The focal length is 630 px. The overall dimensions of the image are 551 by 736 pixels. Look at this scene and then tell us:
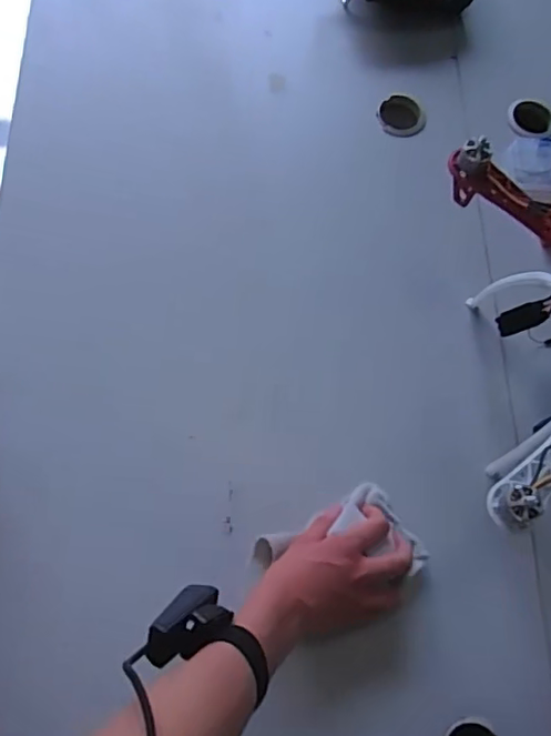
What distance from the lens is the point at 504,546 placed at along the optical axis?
684mm

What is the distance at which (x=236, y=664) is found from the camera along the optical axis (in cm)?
45.2

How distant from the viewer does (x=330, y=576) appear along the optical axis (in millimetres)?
567

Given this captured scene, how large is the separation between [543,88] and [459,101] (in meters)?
0.133

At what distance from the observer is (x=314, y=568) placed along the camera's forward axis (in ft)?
1.862

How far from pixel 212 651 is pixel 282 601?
0.098m

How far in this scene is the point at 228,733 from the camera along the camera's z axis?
41.1cm

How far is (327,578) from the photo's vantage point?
0.566 meters

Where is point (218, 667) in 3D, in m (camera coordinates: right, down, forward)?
(-0.040, 0.209, 0.446)

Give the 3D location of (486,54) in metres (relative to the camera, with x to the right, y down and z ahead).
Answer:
(0.298, -0.442, 0.873)

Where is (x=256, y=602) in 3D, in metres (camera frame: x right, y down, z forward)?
(-0.016, 0.201, 0.545)

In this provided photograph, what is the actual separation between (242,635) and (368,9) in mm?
826

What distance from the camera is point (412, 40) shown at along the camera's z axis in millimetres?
895

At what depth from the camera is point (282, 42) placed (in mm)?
868

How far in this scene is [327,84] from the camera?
85.8cm

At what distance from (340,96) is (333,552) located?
0.611 metres
